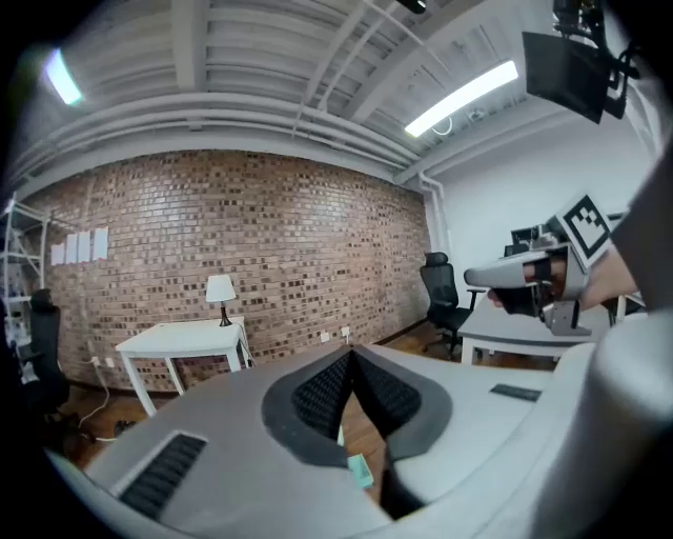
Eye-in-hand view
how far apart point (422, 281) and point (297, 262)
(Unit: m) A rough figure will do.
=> roughly 1.98 m
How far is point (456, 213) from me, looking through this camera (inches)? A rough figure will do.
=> 83 in or so.
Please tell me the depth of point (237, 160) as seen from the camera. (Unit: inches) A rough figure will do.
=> Its depth is about 46 in.
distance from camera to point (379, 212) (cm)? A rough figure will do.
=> Approximately 202 cm.
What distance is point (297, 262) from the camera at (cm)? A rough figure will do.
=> It's about 145 cm away.
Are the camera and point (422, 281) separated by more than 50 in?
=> yep
